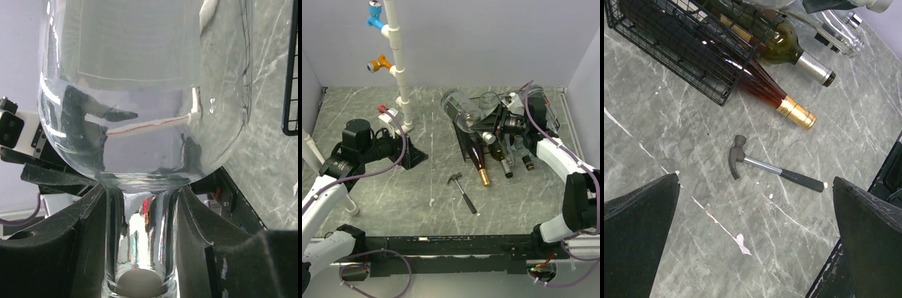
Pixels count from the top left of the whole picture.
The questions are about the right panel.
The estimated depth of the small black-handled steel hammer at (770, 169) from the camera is 416 mm.
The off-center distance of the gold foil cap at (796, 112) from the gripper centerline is 52 mm to the right.
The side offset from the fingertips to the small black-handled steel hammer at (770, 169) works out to 12 mm to the right.
